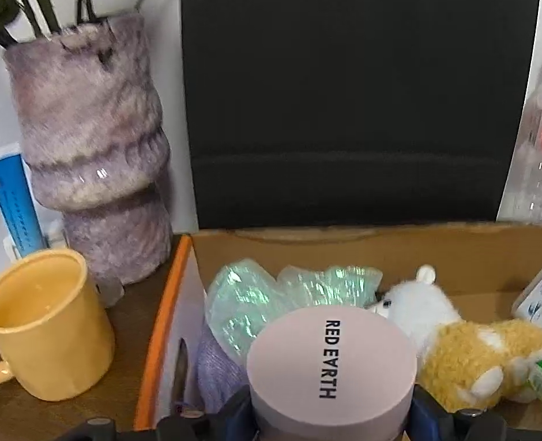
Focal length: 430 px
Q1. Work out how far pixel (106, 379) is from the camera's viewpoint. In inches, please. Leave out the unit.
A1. 11.7

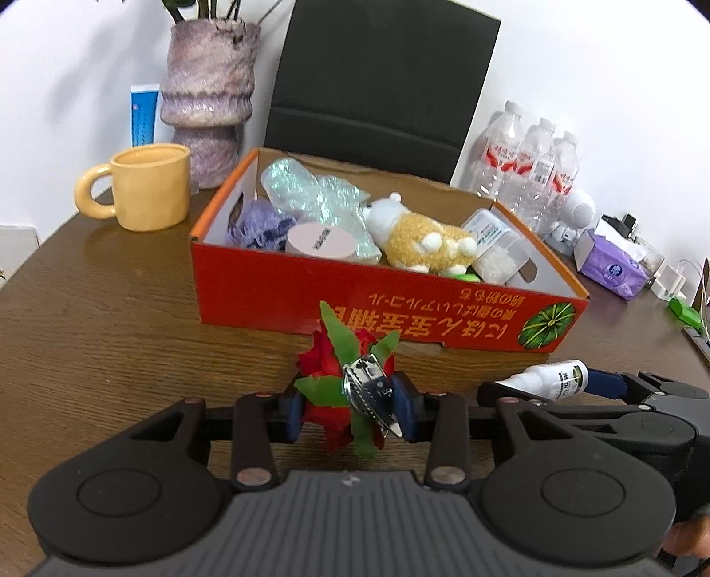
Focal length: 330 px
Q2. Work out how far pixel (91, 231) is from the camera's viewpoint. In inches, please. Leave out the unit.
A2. 11.1

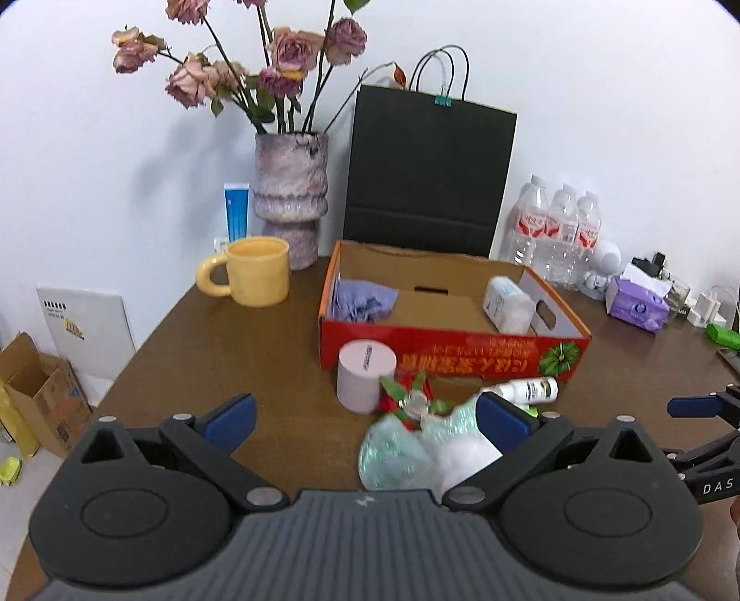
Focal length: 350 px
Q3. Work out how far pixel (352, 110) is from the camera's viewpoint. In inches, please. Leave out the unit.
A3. 21.7

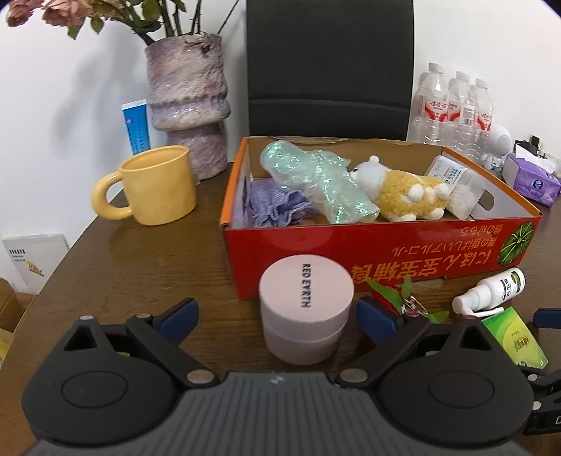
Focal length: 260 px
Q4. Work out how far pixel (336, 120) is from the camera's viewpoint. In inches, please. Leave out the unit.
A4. 13.9

